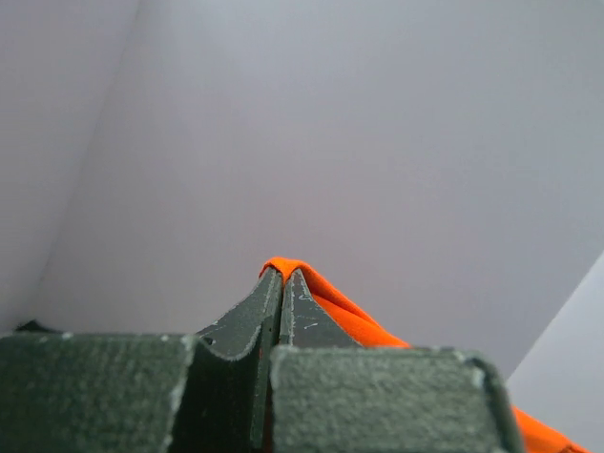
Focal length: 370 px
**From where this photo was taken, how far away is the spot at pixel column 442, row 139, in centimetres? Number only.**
80

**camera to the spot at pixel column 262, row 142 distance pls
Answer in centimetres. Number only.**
78

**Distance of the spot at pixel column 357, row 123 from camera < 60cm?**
No

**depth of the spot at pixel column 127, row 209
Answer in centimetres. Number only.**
79

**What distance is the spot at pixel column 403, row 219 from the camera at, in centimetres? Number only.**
86

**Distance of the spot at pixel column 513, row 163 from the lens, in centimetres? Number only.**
83

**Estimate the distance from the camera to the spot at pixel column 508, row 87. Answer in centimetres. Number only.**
77

